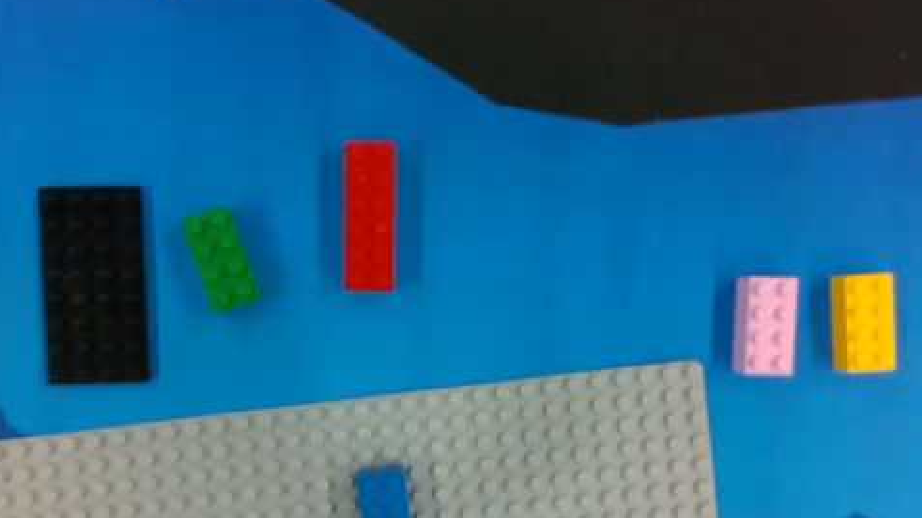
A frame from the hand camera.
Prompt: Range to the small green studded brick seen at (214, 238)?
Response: It's about 278 mm away.

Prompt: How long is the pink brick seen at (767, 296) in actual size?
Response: Around 33 mm long.

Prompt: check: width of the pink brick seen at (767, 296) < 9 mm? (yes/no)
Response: no

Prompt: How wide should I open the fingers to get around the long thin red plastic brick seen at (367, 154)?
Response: 16 mm

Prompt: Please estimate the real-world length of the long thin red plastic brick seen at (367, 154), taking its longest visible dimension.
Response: around 48 mm

